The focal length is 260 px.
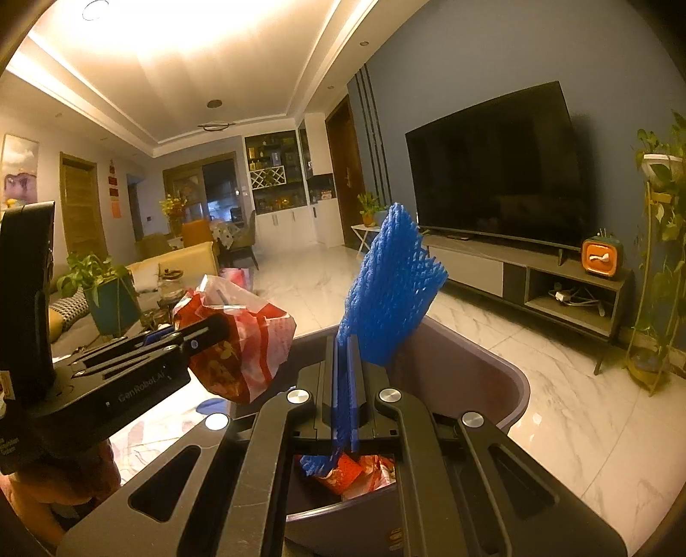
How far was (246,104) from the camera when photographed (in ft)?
10.509

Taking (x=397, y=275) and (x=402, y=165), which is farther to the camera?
(x=402, y=165)

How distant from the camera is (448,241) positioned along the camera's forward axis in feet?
5.670

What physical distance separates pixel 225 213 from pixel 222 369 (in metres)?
4.898

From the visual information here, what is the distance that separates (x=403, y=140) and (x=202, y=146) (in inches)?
147.66

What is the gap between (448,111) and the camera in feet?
5.126

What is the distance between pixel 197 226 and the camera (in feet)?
9.076

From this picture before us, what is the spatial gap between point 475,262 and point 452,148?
2.643 feet

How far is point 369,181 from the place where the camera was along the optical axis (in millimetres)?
3097

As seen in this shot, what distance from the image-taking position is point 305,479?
0.833 ft

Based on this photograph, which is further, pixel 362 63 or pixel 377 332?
pixel 362 63

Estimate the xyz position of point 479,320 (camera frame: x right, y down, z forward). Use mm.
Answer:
(769, 220, 1345)

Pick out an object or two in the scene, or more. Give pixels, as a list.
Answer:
- upright blue foam fruit net [388, 291]

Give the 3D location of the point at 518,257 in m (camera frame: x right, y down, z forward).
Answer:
(0.880, -0.120, 1.126)

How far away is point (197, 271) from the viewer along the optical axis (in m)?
1.927

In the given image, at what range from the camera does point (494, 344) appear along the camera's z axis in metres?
1.108

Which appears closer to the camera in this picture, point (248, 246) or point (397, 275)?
point (397, 275)

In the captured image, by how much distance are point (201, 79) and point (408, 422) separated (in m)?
3.610
